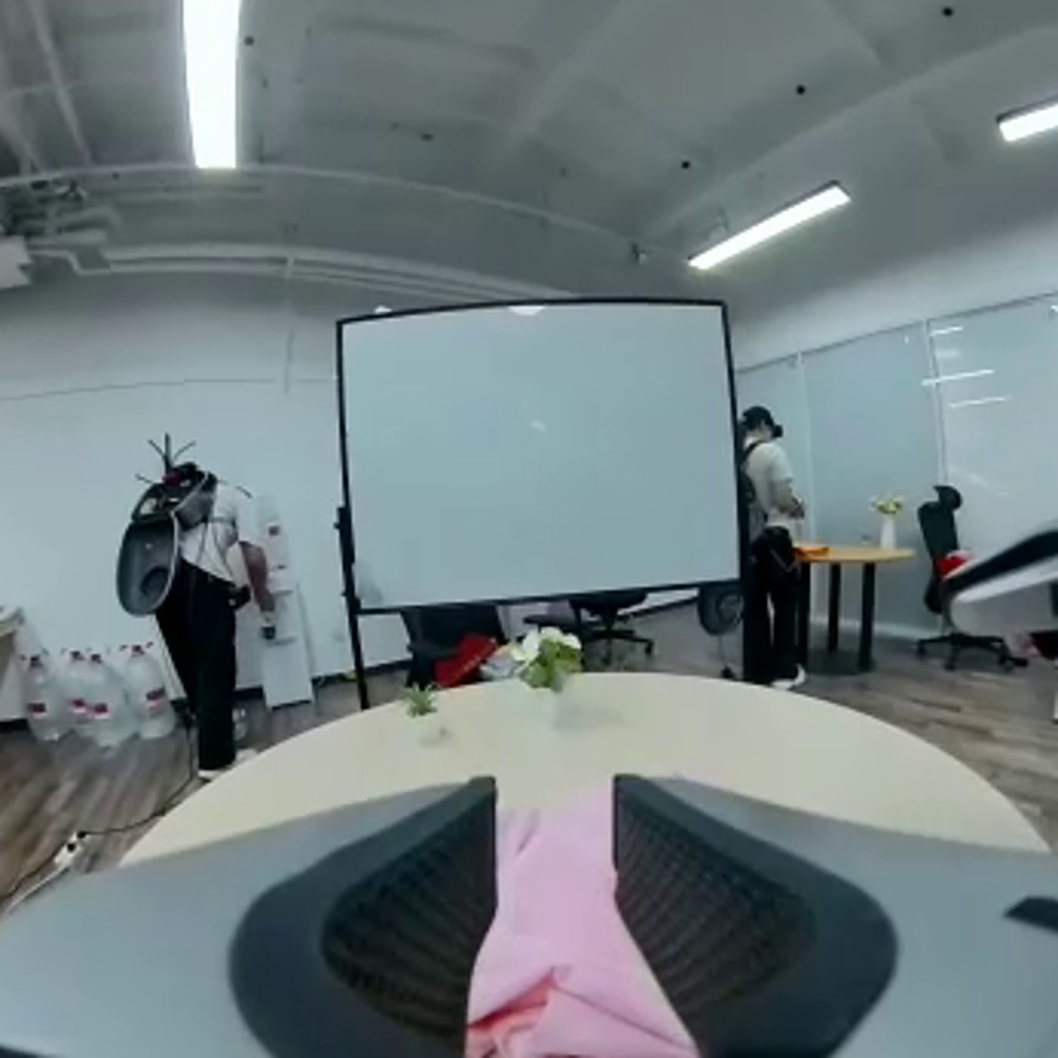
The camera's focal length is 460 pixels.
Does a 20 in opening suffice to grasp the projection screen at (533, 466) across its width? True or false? False
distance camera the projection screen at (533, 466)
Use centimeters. Roughly 131.3 cm from the viewpoint.
